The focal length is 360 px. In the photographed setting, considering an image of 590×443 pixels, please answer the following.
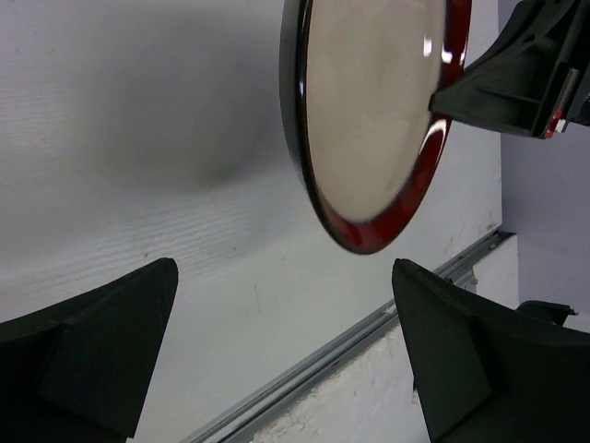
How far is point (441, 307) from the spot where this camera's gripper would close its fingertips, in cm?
6.8

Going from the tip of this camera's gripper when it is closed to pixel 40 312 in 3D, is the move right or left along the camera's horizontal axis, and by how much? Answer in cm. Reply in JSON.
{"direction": "left", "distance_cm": 5.9}

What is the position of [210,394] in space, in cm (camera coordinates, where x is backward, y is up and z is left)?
(-31.3, -14.7, 7.6)

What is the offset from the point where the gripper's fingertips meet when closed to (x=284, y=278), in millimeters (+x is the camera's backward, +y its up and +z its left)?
(-205, -34, 7)

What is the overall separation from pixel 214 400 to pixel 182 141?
0.22m

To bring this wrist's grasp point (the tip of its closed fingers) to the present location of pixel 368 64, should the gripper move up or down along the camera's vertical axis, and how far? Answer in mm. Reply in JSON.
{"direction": "up", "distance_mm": 106}

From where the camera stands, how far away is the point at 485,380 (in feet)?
0.25

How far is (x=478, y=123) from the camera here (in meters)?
0.27

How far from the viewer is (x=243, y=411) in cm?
33.8

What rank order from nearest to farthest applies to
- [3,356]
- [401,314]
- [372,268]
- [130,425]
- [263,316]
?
1. [3,356]
2. [130,425]
3. [401,314]
4. [263,316]
5. [372,268]

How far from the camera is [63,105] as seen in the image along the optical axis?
22.0cm

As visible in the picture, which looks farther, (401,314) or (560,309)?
(560,309)

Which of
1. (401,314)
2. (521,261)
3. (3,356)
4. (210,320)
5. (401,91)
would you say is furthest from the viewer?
(521,261)

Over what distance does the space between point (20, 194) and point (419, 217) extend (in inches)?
17.62

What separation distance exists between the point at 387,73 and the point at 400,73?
0.049 feet

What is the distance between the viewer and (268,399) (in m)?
0.36

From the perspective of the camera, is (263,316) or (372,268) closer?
(263,316)

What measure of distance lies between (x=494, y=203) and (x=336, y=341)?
17.85 inches

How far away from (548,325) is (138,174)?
251 mm

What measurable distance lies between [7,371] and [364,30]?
0.20 metres

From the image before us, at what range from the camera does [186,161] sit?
0.28 meters

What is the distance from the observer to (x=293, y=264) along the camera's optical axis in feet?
1.18

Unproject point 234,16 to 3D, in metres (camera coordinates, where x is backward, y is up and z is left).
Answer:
(-0.291, 0.171, 0.051)

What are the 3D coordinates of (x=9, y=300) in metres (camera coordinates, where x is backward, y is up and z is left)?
(-0.214, -0.044, 0.173)

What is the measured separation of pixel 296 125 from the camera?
0.13 meters

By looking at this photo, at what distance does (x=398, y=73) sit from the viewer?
0.22 m
